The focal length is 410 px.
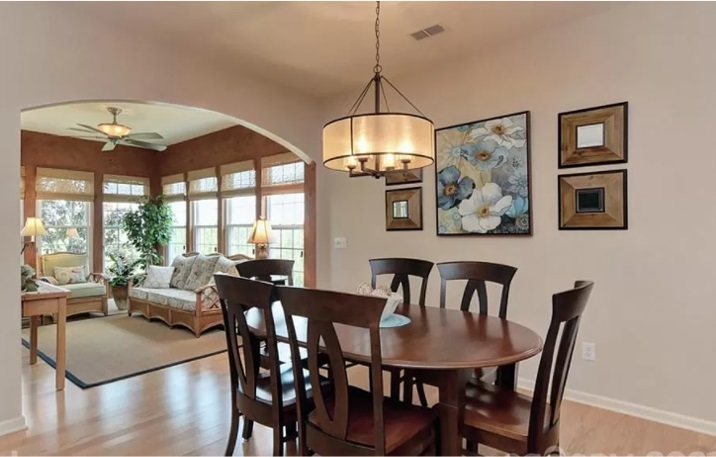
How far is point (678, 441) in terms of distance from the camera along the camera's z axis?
244cm

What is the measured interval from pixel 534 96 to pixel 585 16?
0.61 meters

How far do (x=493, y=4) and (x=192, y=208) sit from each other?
633 centimetres

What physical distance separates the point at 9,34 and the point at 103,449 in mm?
2628

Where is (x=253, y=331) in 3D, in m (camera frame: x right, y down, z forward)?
(-0.53, 0.52, 2.07)

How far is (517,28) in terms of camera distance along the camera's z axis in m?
3.10

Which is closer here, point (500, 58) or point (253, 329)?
point (253, 329)

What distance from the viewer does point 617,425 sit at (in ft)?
8.66

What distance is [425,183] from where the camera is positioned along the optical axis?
3.87m

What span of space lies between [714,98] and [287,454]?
3.36 m

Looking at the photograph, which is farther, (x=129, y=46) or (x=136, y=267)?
(x=136, y=267)

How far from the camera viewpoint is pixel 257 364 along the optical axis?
2100 mm

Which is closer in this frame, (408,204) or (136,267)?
(408,204)

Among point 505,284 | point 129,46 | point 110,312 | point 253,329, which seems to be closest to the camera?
point 253,329

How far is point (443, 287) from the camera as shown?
2756mm

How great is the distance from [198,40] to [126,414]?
283 centimetres

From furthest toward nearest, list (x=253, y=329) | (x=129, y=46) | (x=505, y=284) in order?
(x=129, y=46) > (x=505, y=284) > (x=253, y=329)

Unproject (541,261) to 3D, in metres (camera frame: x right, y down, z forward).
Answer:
(1.44, 0.26, 3.20)

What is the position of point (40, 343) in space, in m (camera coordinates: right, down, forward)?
(-3.64, 1.32, 4.66)

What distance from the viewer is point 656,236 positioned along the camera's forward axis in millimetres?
2715

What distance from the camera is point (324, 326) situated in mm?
1620

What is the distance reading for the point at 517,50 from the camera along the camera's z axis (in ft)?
10.8

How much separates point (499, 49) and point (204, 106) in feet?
8.45
